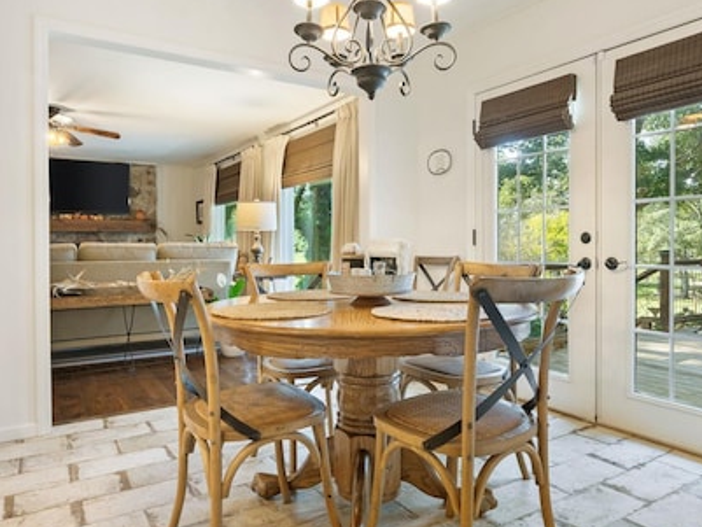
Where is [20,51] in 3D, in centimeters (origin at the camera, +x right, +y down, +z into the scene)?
(-167, -107, 264)

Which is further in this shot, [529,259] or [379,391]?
[529,259]

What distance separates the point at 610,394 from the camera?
278 cm

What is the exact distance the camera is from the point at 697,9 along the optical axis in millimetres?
2339

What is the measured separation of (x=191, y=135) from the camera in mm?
6906

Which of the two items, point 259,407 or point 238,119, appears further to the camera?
point 238,119

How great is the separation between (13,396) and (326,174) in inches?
134

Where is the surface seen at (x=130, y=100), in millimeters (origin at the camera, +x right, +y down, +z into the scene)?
(-2224, -1649, 5275)

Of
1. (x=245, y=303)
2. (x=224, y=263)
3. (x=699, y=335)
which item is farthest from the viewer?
(x=224, y=263)

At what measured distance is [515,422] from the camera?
4.96 feet

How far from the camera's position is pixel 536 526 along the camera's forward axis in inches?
71.0

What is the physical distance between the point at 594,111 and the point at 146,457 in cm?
286

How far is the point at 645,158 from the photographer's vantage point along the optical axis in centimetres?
260

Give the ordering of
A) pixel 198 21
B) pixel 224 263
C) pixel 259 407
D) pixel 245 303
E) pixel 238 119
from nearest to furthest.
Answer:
1. pixel 259 407
2. pixel 245 303
3. pixel 198 21
4. pixel 224 263
5. pixel 238 119

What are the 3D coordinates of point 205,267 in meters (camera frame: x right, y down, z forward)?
(-1.32, 0.03, 4.77)

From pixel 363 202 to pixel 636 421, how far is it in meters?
2.26

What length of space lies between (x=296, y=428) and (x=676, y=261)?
6.71ft

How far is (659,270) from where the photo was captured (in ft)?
8.46

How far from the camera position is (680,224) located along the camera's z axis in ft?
8.14

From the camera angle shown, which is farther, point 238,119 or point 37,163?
point 238,119

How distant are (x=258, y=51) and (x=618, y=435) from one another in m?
3.03

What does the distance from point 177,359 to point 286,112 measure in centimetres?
457

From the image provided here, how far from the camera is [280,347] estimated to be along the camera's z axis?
147 centimetres
